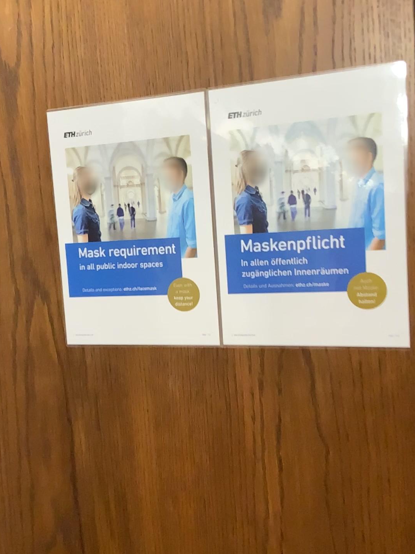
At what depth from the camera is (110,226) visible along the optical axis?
0.77 meters

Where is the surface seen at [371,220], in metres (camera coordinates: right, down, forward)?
(0.18, -0.06, 0.66)

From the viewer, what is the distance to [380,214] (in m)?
0.66

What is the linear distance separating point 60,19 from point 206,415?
20.3 inches

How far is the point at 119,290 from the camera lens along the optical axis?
0.78 m

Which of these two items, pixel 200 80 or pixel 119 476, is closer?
pixel 200 80

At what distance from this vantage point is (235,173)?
71 cm

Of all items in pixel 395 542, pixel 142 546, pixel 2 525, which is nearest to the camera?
pixel 395 542

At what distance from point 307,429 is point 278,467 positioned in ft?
0.19

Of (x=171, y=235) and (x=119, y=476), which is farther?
(x=119, y=476)

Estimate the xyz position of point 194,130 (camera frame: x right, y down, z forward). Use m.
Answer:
(-0.02, -0.17, 0.72)

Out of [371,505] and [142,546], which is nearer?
[371,505]

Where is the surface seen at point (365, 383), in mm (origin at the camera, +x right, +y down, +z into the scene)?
(176, 118, 691)

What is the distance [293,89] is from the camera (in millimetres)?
669

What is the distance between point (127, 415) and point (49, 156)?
0.34 m

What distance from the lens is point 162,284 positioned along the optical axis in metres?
0.76

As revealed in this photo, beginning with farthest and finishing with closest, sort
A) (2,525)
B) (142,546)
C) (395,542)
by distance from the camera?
(2,525), (142,546), (395,542)

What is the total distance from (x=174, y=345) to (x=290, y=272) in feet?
0.56

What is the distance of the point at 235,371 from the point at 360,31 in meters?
0.40

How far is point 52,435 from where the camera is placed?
83 cm

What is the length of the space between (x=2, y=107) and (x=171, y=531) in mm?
587

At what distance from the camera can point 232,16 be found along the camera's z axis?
2.25 ft

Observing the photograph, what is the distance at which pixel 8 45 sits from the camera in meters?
0.78
